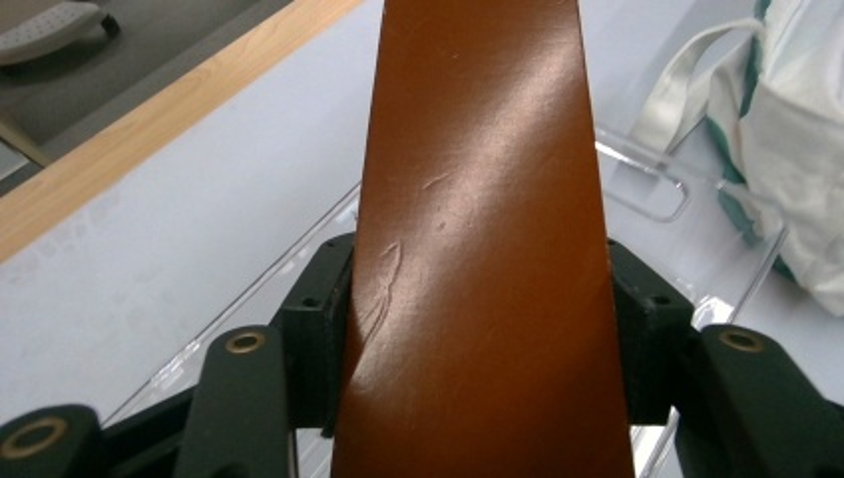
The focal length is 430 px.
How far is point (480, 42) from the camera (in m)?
0.104
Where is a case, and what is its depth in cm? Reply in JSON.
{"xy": [478, 200], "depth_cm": 8.7}
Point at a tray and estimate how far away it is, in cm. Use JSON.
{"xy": [647, 188], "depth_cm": 27.3}
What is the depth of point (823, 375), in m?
0.208
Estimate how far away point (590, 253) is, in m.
0.083
